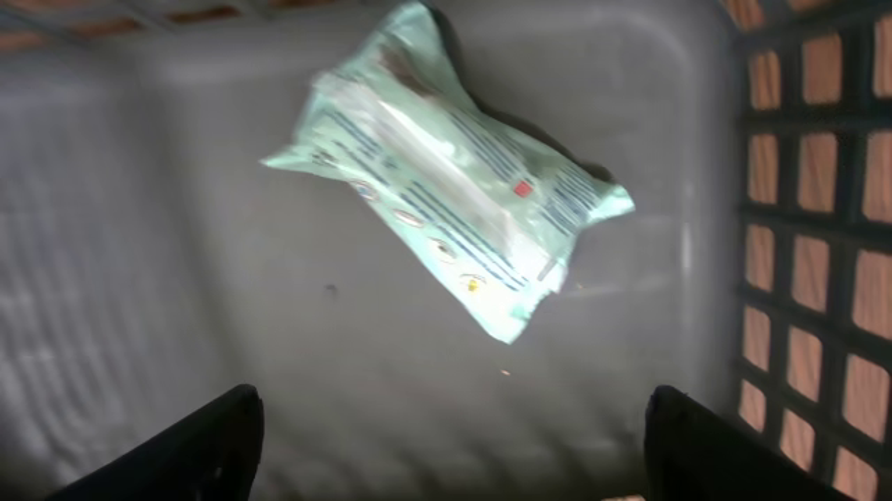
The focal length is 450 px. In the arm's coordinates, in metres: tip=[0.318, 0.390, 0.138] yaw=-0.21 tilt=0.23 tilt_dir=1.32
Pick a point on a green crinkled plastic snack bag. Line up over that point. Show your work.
Green crinkled plastic snack bag: pixel (488, 202)
Spot straight below the gripper: (443, 269)
Error right in the picture ≈ 0.016 m
Error up in the picture ≈ 0.034 m
Picture right, in the arm's axes = (cos(yaw), sin(yaw)) = (cos(-0.21), sin(-0.21)) = (0.978, -0.208)
Picture up, in the arm's axes = (-sin(yaw), cos(yaw)) = (0.208, 0.978)
Move = error right × picture right + error up × picture up = 0.016 × (0.978, -0.208) + 0.034 × (0.208, 0.978) = (0.023, 0.030) m
Target = tip + move = (0.318, 0.390) + (0.023, 0.030) = (0.341, 0.420) m
Distance to move = √(0.023² + 0.030²) = 0.038 m
Lined up before the move (within 0.02 m)? 0.038 ≥ 0.02, so no
